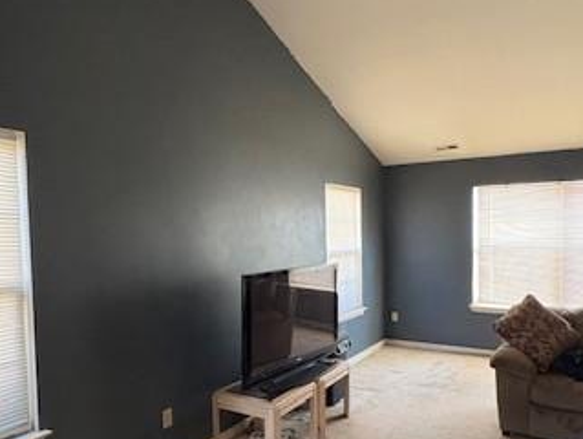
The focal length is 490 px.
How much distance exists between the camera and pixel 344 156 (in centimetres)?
523

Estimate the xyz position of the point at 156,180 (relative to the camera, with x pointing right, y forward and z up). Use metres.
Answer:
(-0.81, 2.93, 0.22)

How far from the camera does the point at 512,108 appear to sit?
14.8 ft

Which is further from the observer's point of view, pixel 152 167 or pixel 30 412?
pixel 152 167

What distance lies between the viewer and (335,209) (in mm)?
5161

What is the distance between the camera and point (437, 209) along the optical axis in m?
5.89

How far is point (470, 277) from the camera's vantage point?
5.66m

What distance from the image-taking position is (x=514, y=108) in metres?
4.50

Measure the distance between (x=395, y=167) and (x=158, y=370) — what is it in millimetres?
4195

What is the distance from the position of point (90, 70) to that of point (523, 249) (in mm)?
4740

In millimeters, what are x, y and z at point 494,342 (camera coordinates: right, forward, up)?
(2315, 5512, -1429)

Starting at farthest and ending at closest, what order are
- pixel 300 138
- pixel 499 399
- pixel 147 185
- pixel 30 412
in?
pixel 300 138 > pixel 499 399 > pixel 147 185 > pixel 30 412

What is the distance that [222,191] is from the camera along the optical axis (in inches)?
136

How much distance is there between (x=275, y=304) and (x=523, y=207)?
357 cm

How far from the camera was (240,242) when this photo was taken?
11.8 feet

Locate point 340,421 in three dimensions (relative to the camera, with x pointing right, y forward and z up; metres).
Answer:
(0.38, 3.74, -1.60)

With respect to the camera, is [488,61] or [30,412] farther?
[488,61]

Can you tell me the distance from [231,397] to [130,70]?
203cm

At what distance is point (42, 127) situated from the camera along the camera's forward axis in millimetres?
2334

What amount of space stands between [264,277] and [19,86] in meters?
1.66

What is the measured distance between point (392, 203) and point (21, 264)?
4680 millimetres

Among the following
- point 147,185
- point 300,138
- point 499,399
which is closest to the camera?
point 147,185

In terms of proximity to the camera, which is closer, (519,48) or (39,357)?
(39,357)
